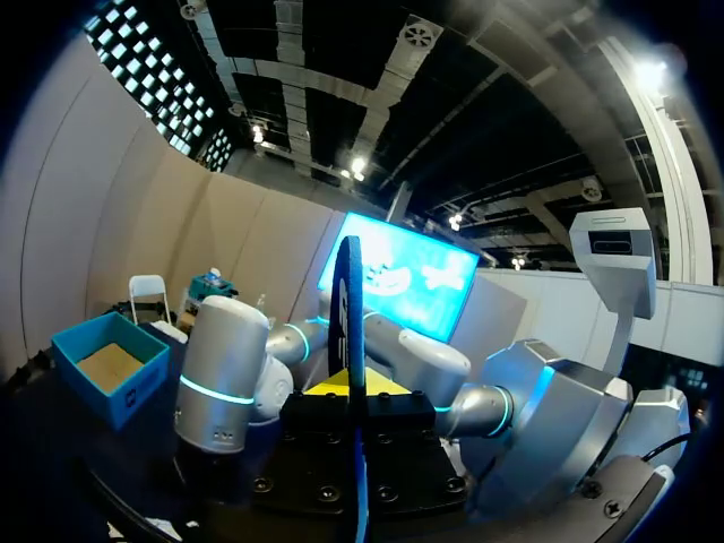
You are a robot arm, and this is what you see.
Q1. What is the depth value of the spot at [550, 301]? I need it in metres. Answer in JSON.
A1. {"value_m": 1.98}

Q2. depth from camera for the spot at [241, 144]
I need it in metres. Answer in JSON.
A2. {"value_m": 6.91}

Q3. Checking: how far is the spot at [290, 88] from my camera right now? I need it in metres. Answer in JSON.
A3. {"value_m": 4.17}

Q4. How far is the spot at [466, 201] from where the picture was taken? I need it in metres. Answer in JSON.
A4. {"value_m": 6.24}

Q5. How much distance separates the camera from the spot at [551, 330]? I need it in metres. Answer in JSON.
A5. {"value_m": 1.81}

Q6. Need to know if the spot at [430, 212] is further from the camera than the spot at [527, 286]. Answer in JSON.
A6. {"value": true}

